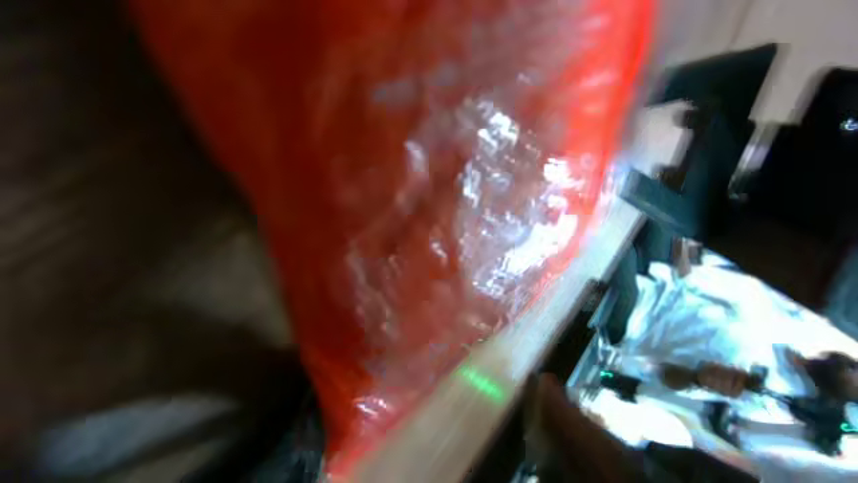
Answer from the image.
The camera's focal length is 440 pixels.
(1) which direction should the robot hand go, and how much, to face the red packet located at <401, 175> straight on
In centimetres, please.
Solution: Left by 0.3 cm, up by 5.3 cm
